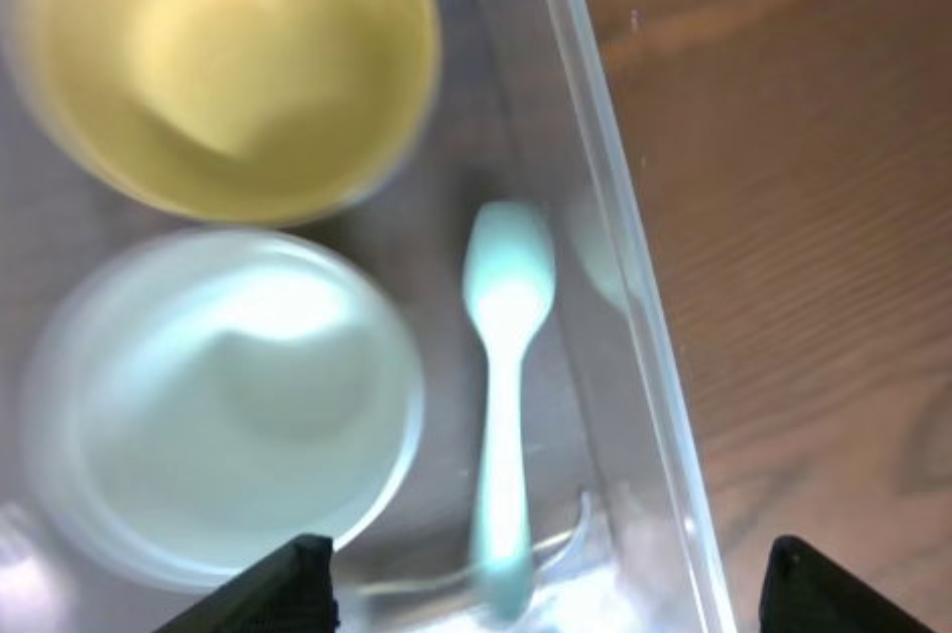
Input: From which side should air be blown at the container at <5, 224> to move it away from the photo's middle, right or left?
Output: Right.
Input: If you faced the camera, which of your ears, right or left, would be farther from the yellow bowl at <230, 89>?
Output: Left.
